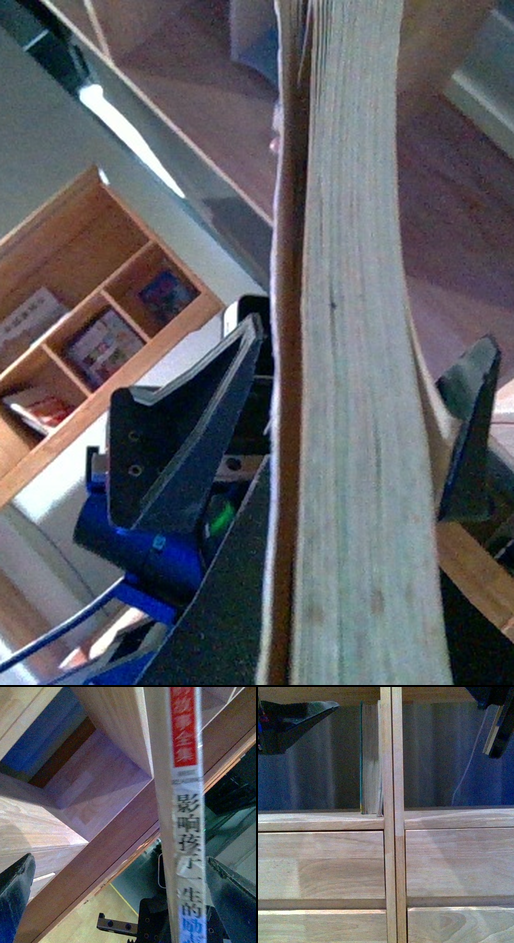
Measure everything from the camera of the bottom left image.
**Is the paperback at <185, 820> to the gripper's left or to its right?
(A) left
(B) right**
B

